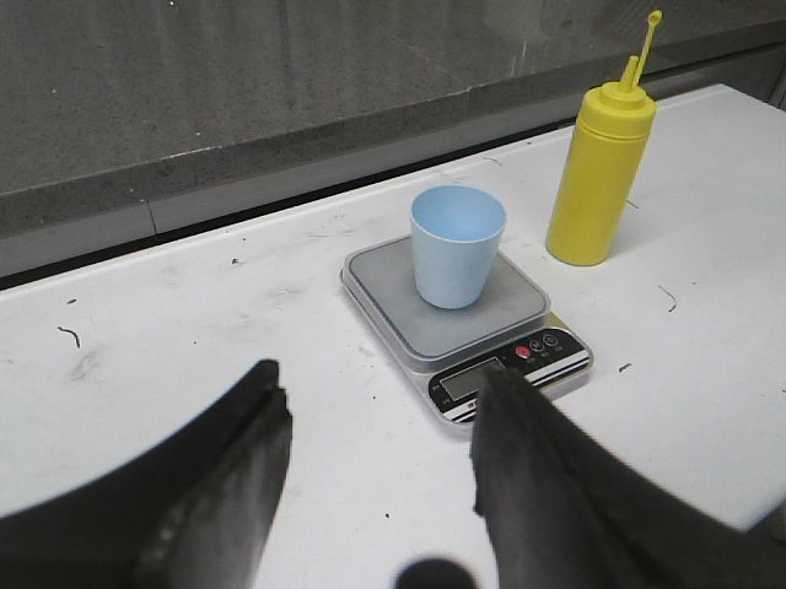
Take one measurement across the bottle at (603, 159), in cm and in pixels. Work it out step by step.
Real size: about 20.1 cm
Opposite edges: (573, 264), (633, 57)
Apparent size = sqrt((633 - 573)^2 + (264 - 57)^2) = 216 px
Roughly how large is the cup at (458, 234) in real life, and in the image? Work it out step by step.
Real size: about 10.1 cm
Opposite edges: (458, 185), (458, 308)
Apparent size = 308 - 185 = 123 px
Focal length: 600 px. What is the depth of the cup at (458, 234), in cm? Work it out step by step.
Depth = focal length * real size / apparent size = 600 * 10.1 / 123 = 49.3 cm
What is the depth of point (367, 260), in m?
0.548
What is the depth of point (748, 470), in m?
0.438
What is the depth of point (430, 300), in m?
0.499
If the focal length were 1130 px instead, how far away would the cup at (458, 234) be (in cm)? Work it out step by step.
Depth = focal length * real size / apparent size = 1130 * 10.1 / 123 = 92.8 cm
